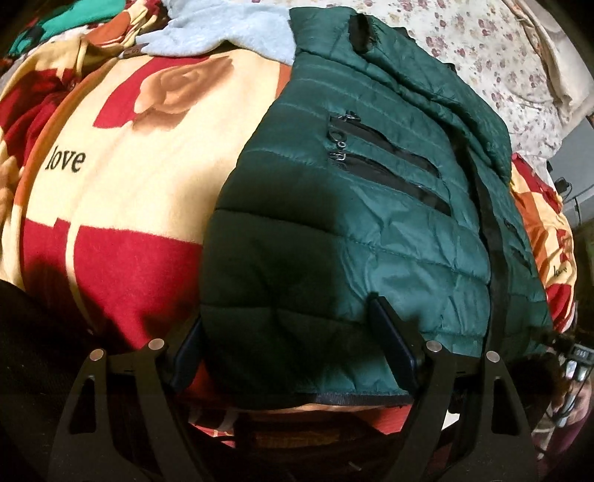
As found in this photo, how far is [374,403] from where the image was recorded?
9.4 centimetres

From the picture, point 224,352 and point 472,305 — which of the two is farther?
point 472,305

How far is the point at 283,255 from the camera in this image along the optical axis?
10.5 cm

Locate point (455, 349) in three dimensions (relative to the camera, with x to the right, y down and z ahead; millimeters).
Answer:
(107, 70, 112)

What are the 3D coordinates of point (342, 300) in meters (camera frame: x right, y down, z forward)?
(0.023, 0.028, 0.106)

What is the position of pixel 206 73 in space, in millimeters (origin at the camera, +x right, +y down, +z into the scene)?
(-87, -170, 170)

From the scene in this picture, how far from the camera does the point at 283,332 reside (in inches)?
3.77

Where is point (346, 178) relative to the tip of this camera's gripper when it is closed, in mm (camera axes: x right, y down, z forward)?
(31, -73, 0)

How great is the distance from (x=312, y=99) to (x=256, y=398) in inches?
7.71

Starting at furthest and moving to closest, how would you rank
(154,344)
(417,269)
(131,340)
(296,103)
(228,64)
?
(228,64), (296,103), (417,269), (131,340), (154,344)

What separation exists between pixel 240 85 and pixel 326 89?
7.5 centimetres

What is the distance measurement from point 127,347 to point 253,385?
2.76 inches

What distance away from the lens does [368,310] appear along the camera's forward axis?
10.8cm

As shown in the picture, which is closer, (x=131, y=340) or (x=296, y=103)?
(x=131, y=340)

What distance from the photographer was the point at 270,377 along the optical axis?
0.292ft

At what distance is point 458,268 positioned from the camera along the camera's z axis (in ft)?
0.429

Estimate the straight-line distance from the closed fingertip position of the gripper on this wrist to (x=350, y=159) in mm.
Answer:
97

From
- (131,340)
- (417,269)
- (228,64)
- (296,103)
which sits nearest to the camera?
(131,340)

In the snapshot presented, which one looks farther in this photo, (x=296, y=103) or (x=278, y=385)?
(x=296, y=103)

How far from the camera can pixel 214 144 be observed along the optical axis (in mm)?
136

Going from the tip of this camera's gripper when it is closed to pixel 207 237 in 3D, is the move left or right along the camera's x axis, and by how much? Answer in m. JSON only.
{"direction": "left", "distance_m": 0.041}

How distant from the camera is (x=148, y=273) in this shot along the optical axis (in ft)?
0.337

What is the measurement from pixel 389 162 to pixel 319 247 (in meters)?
0.095

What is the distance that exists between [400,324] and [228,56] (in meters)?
0.296

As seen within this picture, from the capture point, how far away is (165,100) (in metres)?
0.148

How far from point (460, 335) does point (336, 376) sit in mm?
96

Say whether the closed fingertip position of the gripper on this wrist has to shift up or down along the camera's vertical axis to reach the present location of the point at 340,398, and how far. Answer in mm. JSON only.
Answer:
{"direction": "down", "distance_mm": 41}
